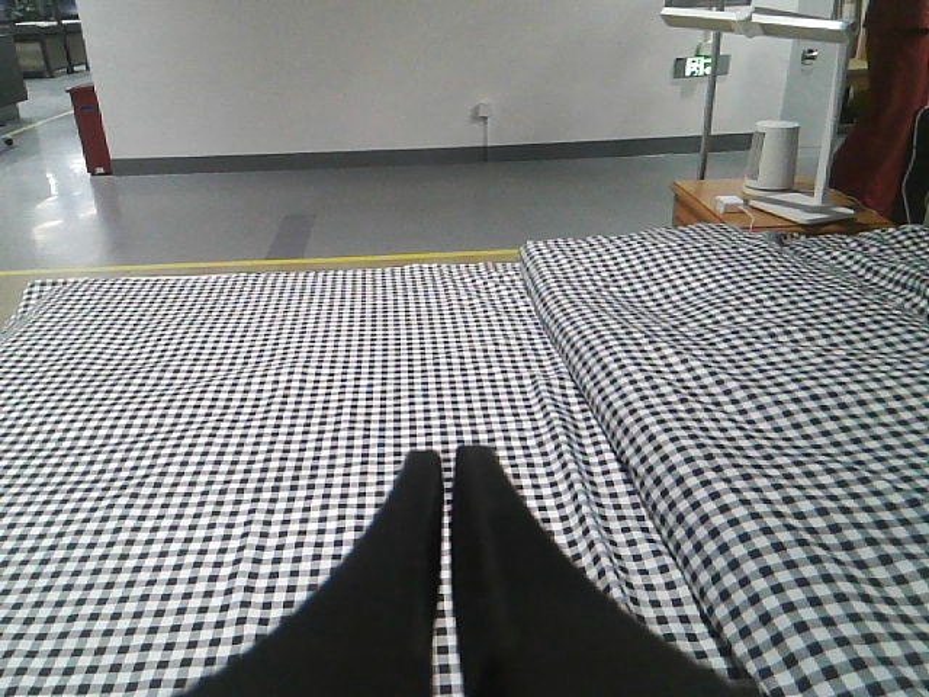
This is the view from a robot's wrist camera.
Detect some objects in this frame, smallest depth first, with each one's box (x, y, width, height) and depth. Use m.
- black white checkered tablecloth: [523, 227, 406, 470]; 0.842 m
- black white checkered tablecloth: [0, 264, 736, 432]; 0.895 m
- white cylindrical speaker: [745, 121, 55, 71]; 1.887 m
- wooden side table: [672, 179, 222, 55]; 1.953 m

